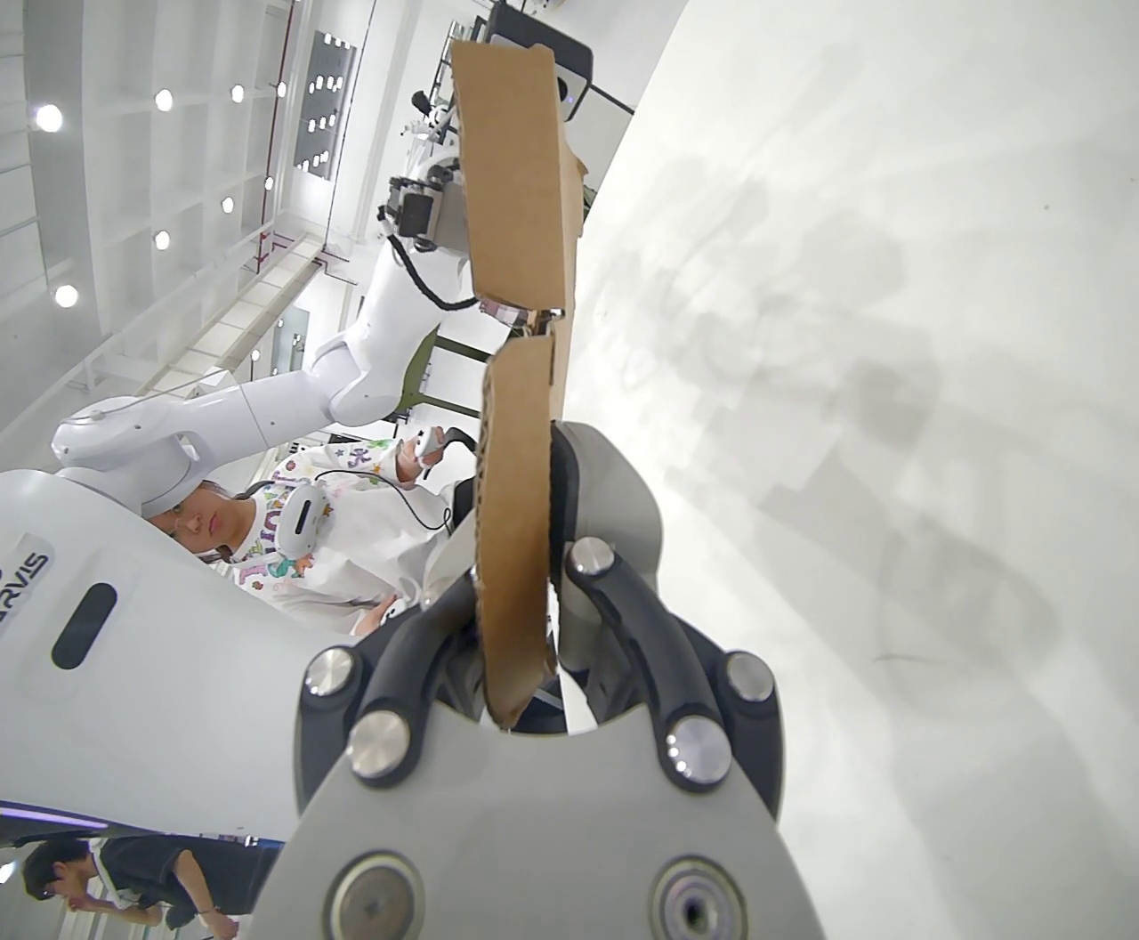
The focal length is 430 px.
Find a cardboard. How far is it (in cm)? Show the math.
Location: (523, 177)
Opposite edges: (514, 47), (544, 679)
Size in the image = sqrt((544 - 514)^2 + (679 - 47)^2) = 633 px
Actual size ≈ 12.9 cm
Distance from the camera = focal length * actual size / size in the image = 430 * 12.9 / 633 = 8.8 cm
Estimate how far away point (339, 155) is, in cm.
493.5
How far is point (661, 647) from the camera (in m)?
0.068
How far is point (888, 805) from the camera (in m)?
0.152
